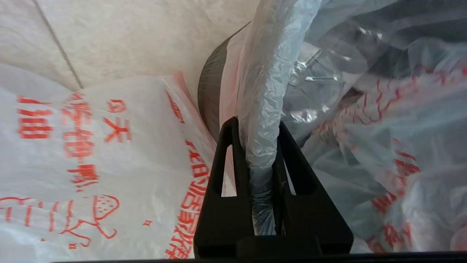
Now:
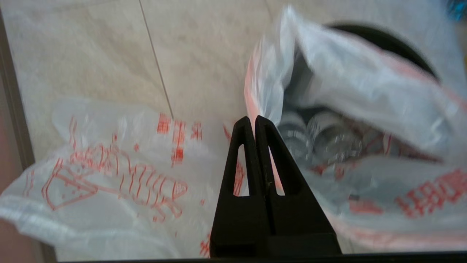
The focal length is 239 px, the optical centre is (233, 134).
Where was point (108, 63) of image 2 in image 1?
out of view
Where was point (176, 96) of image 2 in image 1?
[71, 24]
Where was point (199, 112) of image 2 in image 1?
[122, 56]
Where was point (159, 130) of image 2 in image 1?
[27, 136]
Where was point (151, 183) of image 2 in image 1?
[49, 204]
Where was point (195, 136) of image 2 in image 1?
[115, 133]
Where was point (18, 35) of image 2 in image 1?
out of view
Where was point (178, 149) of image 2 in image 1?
[82, 164]
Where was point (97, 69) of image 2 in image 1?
out of view
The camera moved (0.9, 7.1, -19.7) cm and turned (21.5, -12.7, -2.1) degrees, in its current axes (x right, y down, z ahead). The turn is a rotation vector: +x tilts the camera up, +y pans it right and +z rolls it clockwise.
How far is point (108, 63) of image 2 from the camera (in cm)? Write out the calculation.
Same point in image 1: out of view, so can't triangulate
Estimated depth ≈ 54.6 cm
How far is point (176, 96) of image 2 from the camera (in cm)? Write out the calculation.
Same point in image 1: (71, 24)
Lens distortion: small
With the camera's turn undone = (71, 24) rotated by (-21.5, 12.7, 2.1) degrees = (151, 123)
Shift in y = 123 − 96 = 27 px
Pixels from centre = 123 − 134 = -11 px
Depth = (focal length × move down − pixels from centre × move ahead) / shift = (239 × 7.1 − (-11) × (-19.7)) / 27 = (1696.9 − 216.7) / 27 = 1480.2 / 27 = 54.8 cm
